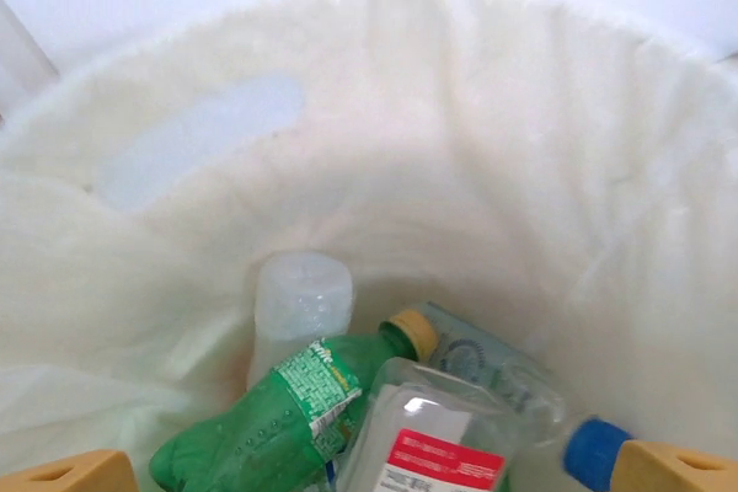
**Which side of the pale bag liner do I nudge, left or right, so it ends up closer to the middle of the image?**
right

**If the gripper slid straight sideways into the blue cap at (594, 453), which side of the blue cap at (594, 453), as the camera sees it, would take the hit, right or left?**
left

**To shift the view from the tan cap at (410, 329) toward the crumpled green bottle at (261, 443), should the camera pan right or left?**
left

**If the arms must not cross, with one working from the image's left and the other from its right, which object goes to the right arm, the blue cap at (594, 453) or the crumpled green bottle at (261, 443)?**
the blue cap

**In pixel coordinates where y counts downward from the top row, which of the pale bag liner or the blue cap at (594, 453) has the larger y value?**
the blue cap

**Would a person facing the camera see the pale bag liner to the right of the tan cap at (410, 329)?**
no

